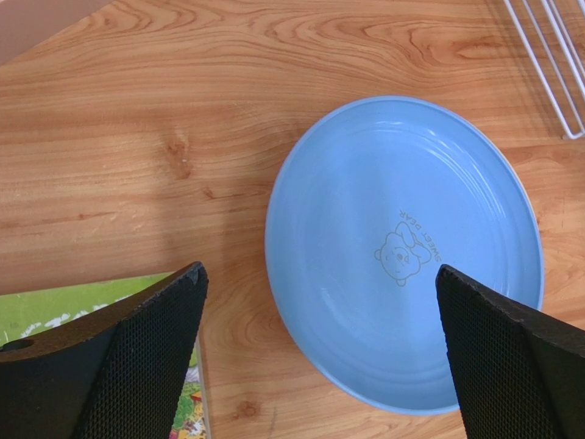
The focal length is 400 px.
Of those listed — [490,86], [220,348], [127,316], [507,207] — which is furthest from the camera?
[490,86]

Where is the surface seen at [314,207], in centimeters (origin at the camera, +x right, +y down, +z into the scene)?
(1.4, -0.8, 25.3)

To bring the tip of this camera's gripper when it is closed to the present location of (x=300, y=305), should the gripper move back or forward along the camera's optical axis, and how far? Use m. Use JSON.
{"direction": "forward", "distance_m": 0.085}

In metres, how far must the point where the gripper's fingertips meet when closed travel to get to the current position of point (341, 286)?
0.107

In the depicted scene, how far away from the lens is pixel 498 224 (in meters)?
0.280

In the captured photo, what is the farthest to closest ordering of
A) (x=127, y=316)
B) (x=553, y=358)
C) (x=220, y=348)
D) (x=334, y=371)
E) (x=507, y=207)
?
(x=507, y=207) → (x=220, y=348) → (x=334, y=371) → (x=127, y=316) → (x=553, y=358)

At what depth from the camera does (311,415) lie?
0.856 feet

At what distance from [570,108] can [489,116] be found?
0.298 ft

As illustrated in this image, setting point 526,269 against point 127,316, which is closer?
point 127,316

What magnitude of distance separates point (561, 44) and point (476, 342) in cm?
32.8

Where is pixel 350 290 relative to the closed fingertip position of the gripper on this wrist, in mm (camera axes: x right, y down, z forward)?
(27, 25, 103)

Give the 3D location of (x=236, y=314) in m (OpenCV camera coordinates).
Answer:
(-0.036, 0.062, 0.260)

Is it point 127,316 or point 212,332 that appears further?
point 212,332

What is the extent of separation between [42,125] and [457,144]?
0.272 m

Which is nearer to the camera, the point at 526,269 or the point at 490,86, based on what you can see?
the point at 526,269

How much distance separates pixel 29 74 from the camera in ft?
0.834

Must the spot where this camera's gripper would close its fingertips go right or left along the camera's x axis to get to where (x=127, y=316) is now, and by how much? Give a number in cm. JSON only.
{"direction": "left", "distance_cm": 4.9}

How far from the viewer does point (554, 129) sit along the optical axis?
1.089 ft

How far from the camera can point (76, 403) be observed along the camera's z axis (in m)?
0.074

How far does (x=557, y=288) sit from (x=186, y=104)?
32.5 centimetres

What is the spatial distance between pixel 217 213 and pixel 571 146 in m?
0.313

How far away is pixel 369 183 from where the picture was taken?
26.7 cm

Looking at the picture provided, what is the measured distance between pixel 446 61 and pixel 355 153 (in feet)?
0.434

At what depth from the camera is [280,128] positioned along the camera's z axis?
0.925 feet

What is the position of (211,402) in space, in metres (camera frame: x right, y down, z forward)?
(-0.050, 0.114, 0.250)

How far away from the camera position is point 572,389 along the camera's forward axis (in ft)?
0.209

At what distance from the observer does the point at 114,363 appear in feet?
0.284
